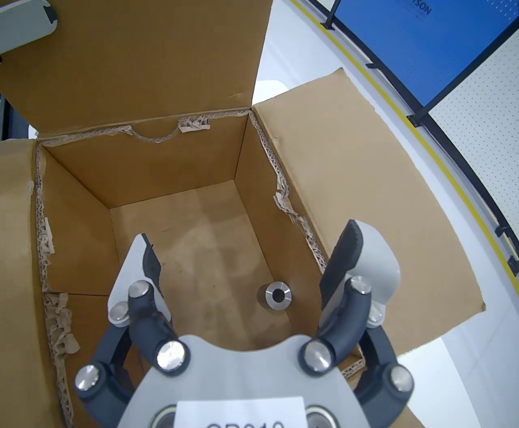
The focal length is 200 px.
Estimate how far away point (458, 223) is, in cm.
138.5
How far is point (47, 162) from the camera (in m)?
0.191
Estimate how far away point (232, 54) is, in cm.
18.3
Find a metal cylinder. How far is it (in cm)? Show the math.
Position in the image: (274, 296)
Opposite edges: (274, 282), (274, 310)
Size in pixels = 310 - 282 = 28 px
Actual size ≈ 3.9 cm
Depth = focal length × actual size / size in pixels = 200 × 3.9 / 28 = 27.9 cm
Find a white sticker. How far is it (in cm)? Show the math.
Position in the image: (265, 412)
Opposite edges: (175, 412), (305, 412)
Size in pixels = 305 - 175 = 130 px
Actual size ≈ 3.5 cm
Depth = focal length × actual size / size in pixels = 200 × 3.5 / 130 = 5.4 cm
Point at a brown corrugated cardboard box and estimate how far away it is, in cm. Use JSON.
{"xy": [121, 75], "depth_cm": 16.4}
